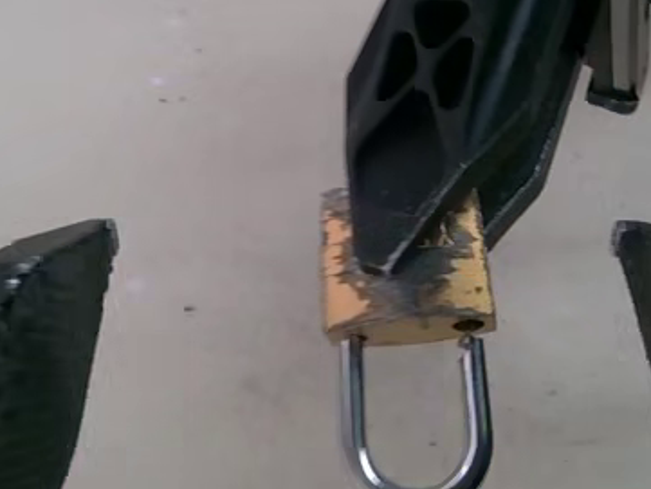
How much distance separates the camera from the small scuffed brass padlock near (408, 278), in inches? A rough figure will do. 4 inches
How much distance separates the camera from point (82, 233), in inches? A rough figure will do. 4 inches
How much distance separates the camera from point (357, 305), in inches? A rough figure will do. 4 inches
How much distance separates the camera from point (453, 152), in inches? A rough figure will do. 4 inches
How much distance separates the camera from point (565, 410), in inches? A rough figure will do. 7 inches
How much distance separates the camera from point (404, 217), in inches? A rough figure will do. 4 inches
